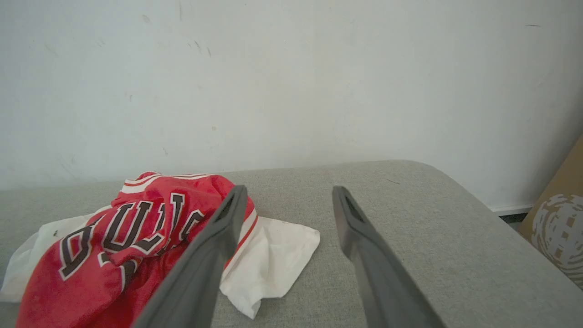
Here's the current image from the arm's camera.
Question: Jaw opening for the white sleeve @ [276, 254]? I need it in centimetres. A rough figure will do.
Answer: 6 centimetres

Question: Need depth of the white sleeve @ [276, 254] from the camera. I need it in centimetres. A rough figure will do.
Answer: 24 centimetres.

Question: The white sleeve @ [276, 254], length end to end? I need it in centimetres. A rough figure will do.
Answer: 11 centimetres, roughly.

